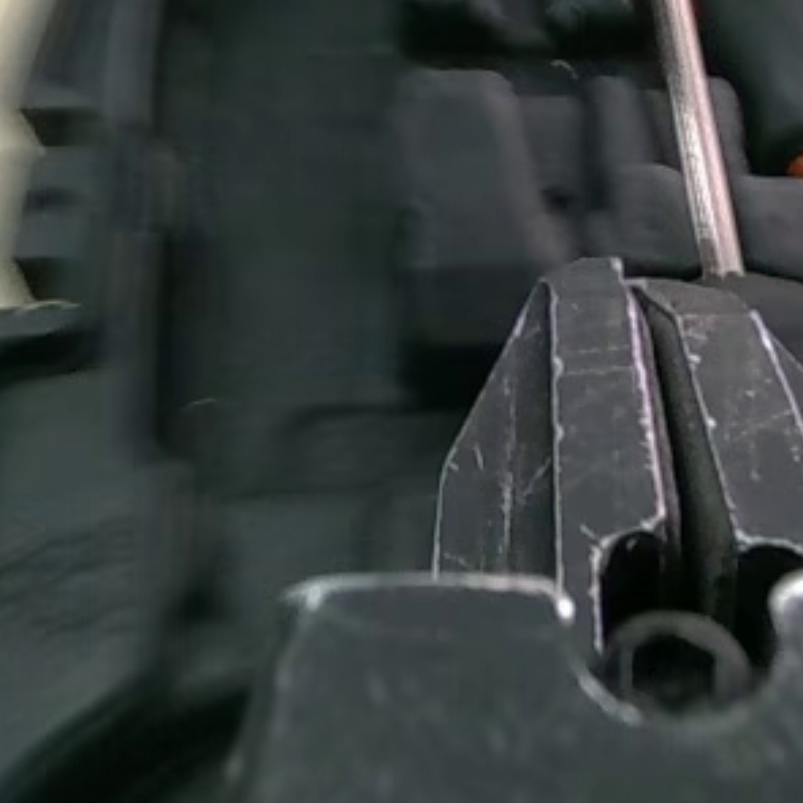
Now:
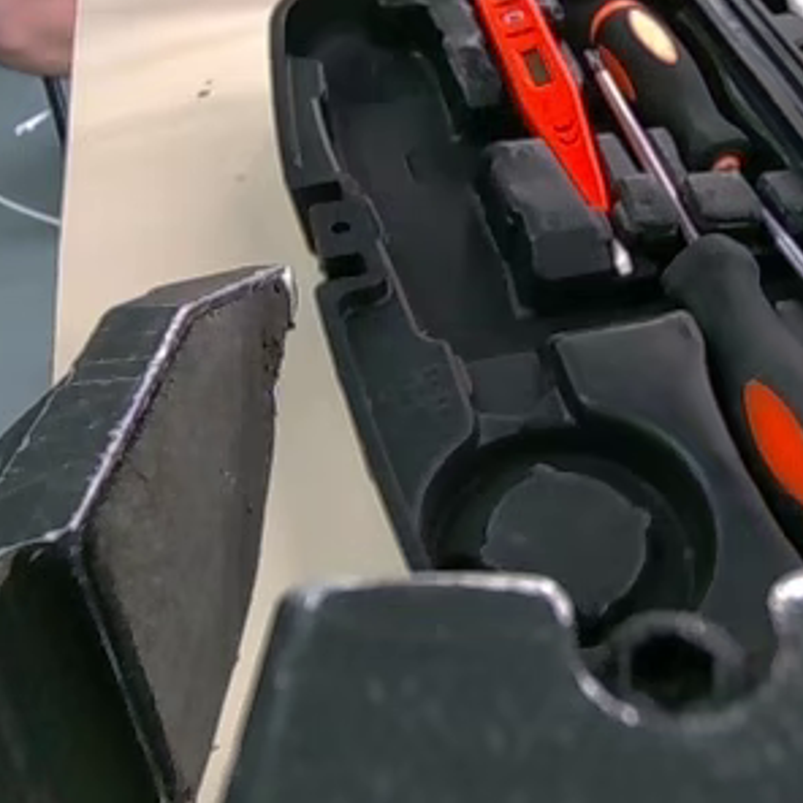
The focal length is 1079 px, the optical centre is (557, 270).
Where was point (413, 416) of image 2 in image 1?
[38, 639]
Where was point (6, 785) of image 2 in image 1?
on the gripper
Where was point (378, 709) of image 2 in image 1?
on the gripper
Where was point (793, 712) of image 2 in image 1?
on the gripper
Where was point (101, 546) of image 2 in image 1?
on the gripper
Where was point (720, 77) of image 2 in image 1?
out of view
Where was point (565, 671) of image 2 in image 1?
on the gripper
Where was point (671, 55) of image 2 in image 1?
out of view
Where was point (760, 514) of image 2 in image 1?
out of view
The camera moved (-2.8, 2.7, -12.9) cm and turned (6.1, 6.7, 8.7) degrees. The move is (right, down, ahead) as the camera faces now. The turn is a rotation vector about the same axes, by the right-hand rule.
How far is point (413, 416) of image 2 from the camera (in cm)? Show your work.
Same point in image 1: (38, 639)
Lens distortion: too large to triangulate
Estimated depth ≈ 22.7 cm
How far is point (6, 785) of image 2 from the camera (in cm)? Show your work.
Same point in image 1: it moves with the camera, so can't triangulate
Estimated depth ≈ 5.8 cm
